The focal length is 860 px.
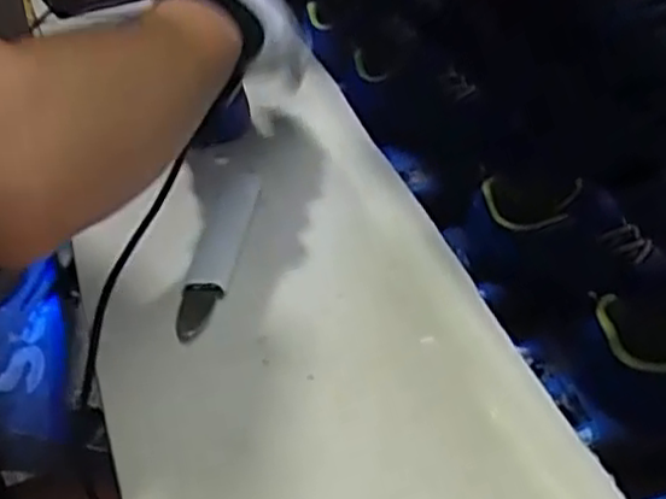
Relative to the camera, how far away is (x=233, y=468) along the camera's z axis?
0.446 metres

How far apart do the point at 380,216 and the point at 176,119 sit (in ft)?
0.662

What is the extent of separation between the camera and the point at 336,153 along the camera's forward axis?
66.7cm

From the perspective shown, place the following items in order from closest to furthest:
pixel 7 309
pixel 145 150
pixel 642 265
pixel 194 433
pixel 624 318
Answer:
pixel 145 150, pixel 194 433, pixel 624 318, pixel 642 265, pixel 7 309

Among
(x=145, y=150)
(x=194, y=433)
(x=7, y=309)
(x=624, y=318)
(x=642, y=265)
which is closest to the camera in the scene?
(x=145, y=150)

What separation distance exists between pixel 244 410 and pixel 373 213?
19.9cm

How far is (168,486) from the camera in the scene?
432 mm

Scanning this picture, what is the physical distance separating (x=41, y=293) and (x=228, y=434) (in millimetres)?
330

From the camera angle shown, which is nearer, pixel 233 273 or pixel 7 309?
pixel 233 273

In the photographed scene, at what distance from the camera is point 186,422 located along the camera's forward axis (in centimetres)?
46.1

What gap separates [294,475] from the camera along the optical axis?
1.454 ft

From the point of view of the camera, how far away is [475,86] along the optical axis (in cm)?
83.9

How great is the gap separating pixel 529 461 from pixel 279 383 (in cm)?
14.0

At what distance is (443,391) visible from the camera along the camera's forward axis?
49.3cm

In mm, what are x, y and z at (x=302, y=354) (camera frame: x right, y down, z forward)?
(-18, 61, 497)

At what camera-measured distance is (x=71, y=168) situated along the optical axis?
38.6 centimetres

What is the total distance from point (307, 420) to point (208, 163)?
0.853 ft

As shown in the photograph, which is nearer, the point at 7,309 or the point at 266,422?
the point at 266,422

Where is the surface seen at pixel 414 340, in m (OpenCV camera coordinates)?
(0.048, 0.054, 0.512)

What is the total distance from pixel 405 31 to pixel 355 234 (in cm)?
38.7

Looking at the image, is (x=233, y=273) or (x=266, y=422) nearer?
(x=266, y=422)

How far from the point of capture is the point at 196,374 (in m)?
0.487

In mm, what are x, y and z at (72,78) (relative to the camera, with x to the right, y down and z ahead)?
(-118, -77, 385)
